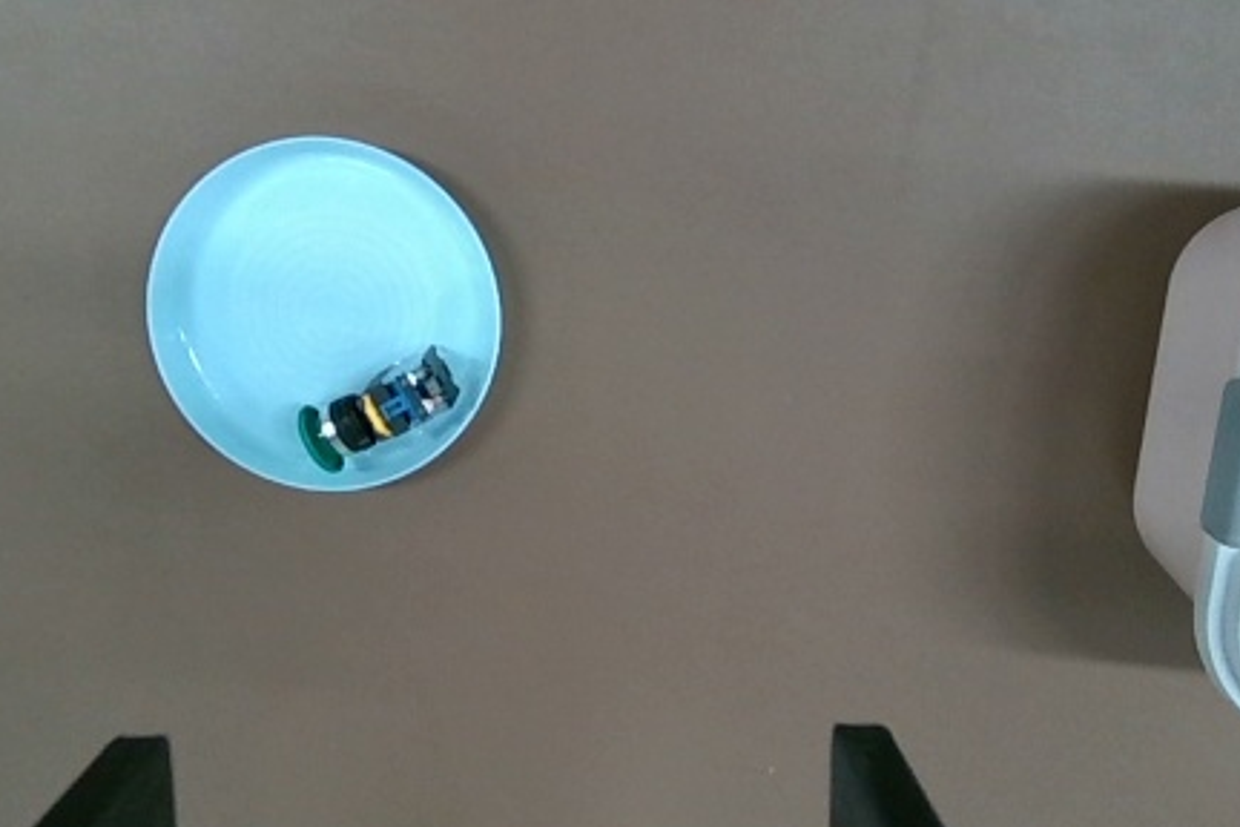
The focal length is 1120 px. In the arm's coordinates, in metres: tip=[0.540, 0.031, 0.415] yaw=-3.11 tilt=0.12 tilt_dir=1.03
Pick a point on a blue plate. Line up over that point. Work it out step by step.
Blue plate: pixel (320, 259)
Where the gripper would land: (613, 296)
Offset right in the image ≈ -0.152 m
Offset up in the image ≈ 0.022 m
Image right, in the arm's axes = (cos(yaw), sin(yaw)) = (cos(-3.11), sin(-3.11)) = (-1.000, -0.032)
Image up, in the arm's axes = (-sin(yaw), cos(yaw)) = (0.032, -1.000)
Move = offset right · image right + offset up · image up = -0.152 · (-1.000, -0.032) + 0.022 · (0.032, -1.000) = (0.153, -0.017) m
Target = tip + move = (0.540, 0.031) + (0.153, -0.017) = (0.693, 0.014) m
Length of the move = √(0.153² + (-0.017)²) = 0.154 m
Already lined up (within 0.02 m)? 0.154 ≥ 0.02, so no
